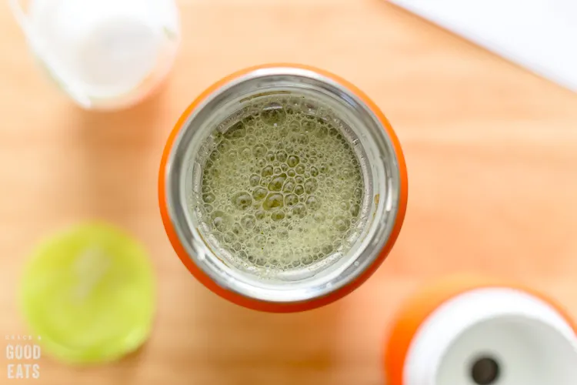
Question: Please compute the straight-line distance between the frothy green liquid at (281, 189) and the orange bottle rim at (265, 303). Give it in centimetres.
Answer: 4.2

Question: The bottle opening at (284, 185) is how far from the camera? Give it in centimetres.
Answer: 29.7

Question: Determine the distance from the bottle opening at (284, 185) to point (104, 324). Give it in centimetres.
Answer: 8.4

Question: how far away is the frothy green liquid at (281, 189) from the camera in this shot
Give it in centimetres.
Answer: 29.7

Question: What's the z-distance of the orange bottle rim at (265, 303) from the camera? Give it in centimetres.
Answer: 27.4

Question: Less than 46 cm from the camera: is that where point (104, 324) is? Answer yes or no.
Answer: yes

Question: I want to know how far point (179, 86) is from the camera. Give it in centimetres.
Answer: 31.7

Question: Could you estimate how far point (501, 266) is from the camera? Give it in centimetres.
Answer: 32.1

